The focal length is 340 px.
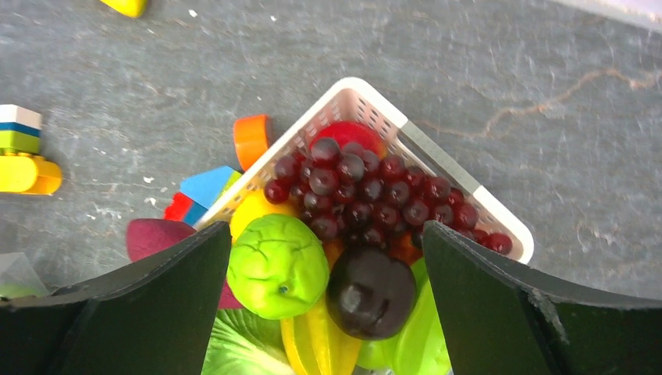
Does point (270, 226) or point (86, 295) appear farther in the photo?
point (270, 226)

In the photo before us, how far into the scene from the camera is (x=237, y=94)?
382 mm

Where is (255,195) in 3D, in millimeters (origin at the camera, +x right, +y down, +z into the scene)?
(-62, 6, 286)

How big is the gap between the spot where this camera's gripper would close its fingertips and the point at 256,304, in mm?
83

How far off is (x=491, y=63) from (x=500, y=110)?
0.175ft

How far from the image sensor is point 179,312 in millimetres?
98

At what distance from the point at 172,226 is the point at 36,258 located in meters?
0.26

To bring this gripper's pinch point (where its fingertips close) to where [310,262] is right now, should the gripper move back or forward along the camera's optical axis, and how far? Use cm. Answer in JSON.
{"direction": "forward", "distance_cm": 5.7}

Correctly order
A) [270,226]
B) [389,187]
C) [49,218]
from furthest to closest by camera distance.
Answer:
[49,218]
[389,187]
[270,226]

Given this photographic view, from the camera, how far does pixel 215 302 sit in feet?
0.42

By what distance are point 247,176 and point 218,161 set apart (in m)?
0.11

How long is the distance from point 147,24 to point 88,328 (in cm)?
44.0

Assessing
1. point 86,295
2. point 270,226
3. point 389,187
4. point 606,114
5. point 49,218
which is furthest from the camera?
point 49,218

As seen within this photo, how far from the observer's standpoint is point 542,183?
13.61 inches

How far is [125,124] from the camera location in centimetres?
38.8

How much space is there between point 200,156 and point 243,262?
0.696 feet

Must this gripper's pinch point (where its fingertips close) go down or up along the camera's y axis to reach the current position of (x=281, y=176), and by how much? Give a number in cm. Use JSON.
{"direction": "up", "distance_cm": 2.6}

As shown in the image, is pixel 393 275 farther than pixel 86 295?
Yes

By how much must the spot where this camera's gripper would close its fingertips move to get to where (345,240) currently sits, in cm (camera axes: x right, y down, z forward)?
(1.4, 2.3, 11.3)

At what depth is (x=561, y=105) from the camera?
0.35 m

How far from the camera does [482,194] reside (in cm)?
26.8

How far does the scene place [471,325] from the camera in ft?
0.32

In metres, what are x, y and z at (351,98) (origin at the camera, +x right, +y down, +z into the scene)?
(0.020, -0.080, 0.302)

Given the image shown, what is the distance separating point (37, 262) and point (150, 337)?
0.41 m

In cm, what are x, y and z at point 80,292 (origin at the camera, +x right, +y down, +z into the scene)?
(-5.4, 2.2, 7.2)

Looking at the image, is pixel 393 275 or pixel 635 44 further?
pixel 635 44

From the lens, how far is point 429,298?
23.1 cm
